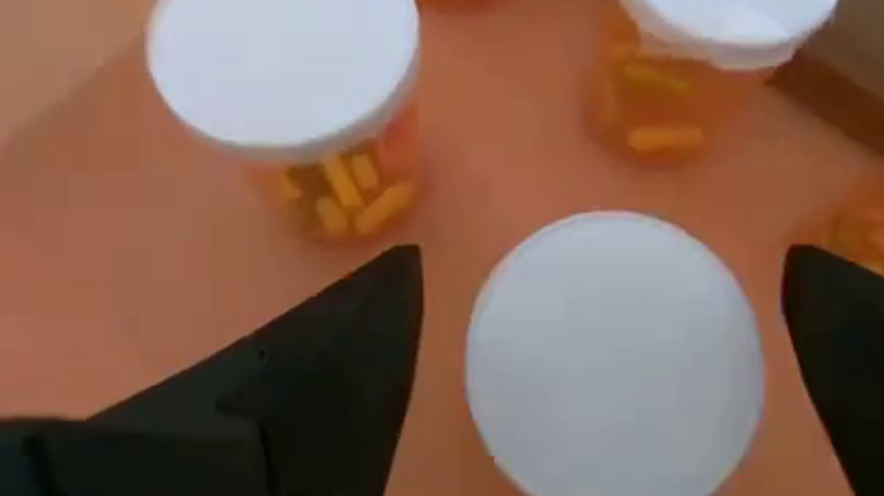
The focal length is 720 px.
The sideways and vertical offset from the gripper's axis to the white-capped medicine bottle at (612, 364) is 1 millimetre right and 10 millimetres down.
